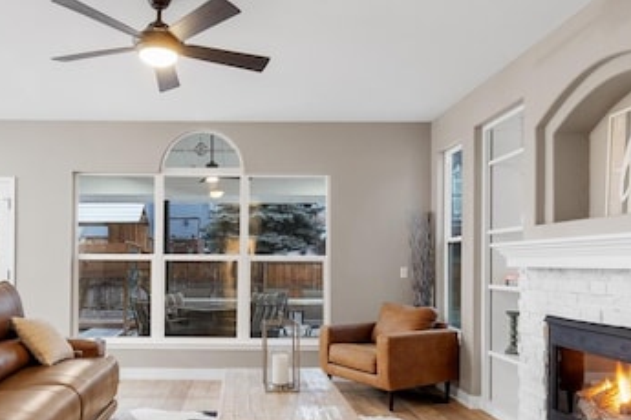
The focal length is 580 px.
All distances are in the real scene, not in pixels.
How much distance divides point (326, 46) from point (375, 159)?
2319 mm

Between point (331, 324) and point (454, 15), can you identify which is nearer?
point (454, 15)

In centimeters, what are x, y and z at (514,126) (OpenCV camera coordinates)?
(156, -64, 494)

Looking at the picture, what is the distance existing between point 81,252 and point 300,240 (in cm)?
240

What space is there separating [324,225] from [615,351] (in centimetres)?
344

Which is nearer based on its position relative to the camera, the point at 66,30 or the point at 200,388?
the point at 66,30

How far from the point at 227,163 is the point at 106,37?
2511 millimetres

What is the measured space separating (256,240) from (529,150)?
300 cm

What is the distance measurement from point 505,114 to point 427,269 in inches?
71.3

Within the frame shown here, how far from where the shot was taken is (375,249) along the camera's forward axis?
20.5 feet

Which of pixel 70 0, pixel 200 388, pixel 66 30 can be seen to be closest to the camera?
pixel 70 0

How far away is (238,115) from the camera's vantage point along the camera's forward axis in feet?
19.5

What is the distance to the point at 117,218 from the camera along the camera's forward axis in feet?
19.9

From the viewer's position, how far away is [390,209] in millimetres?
6295

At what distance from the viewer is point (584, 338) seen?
3522 mm

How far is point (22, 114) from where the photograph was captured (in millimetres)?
5633

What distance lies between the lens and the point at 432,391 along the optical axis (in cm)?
549

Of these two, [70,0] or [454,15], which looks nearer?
[70,0]

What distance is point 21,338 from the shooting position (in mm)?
3885

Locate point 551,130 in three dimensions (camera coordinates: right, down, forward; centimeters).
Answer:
(153, -51, 411)

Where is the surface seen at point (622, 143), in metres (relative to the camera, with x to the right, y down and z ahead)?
(1.74, -0.37, 3.63)

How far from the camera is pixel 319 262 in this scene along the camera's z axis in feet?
20.5

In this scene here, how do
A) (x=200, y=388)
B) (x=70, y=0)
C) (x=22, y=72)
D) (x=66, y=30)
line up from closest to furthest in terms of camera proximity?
(x=70, y=0), (x=66, y=30), (x=22, y=72), (x=200, y=388)
